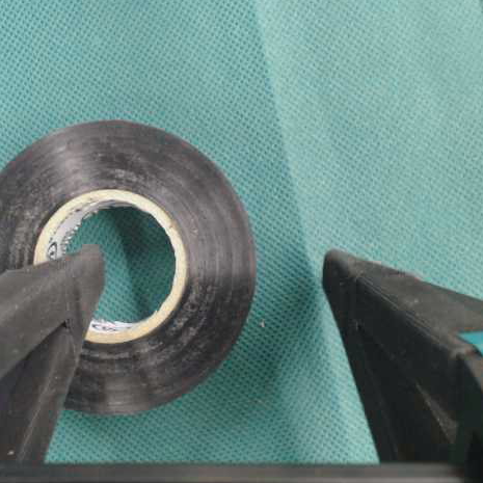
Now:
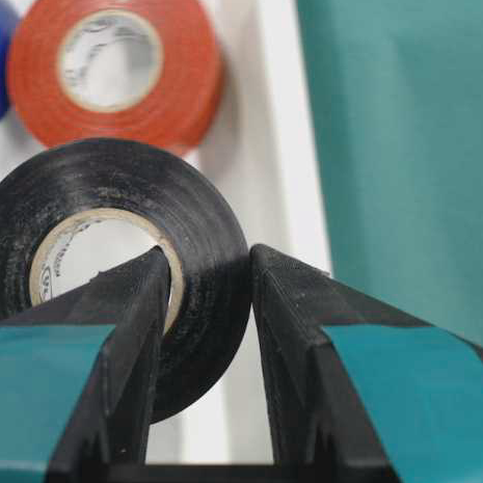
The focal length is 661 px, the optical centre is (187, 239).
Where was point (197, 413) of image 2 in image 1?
out of view
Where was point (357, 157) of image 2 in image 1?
out of view
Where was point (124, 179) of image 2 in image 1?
moved
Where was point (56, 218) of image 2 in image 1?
moved
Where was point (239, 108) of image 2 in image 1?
out of view
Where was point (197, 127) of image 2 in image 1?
out of view
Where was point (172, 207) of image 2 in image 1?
moved
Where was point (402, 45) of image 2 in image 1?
out of view
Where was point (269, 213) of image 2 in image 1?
out of view
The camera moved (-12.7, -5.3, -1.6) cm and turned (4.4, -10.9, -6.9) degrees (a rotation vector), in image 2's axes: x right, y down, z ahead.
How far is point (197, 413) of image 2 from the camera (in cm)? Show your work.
Match in image 1: out of view, so can't triangulate
Depth by eye: about 22.3 cm
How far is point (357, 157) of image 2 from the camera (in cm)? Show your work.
Match in image 1: out of view, so can't triangulate
Depth by eye: about 22.5 cm
